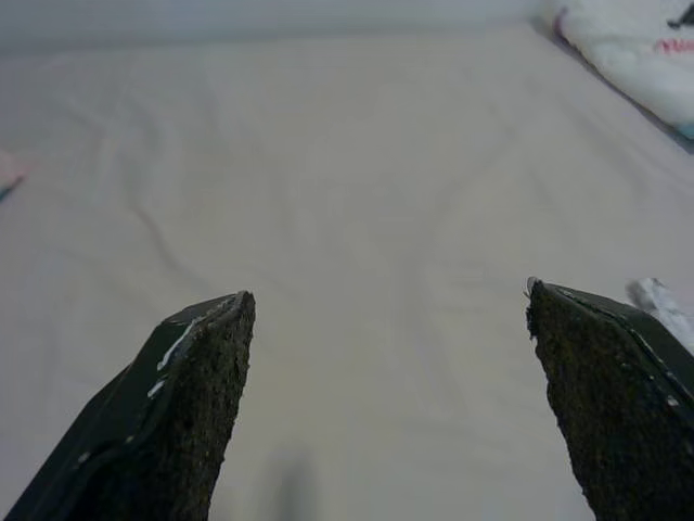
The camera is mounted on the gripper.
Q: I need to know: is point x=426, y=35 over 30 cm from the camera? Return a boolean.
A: true
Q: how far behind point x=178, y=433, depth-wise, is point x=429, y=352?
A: Point x=429, y=352 is farther by 30.4 cm.
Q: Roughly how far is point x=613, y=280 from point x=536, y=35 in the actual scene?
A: roughly 59.2 cm
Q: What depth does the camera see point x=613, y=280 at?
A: Point x=613, y=280 sits about 41.2 cm away.
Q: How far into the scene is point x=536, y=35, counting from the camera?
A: Looks like 80.1 cm.
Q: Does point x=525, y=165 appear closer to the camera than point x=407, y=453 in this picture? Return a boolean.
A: false
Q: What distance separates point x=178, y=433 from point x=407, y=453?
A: It's about 28.8 cm.
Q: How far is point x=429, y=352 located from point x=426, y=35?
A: About 69.4 cm, straight-line.
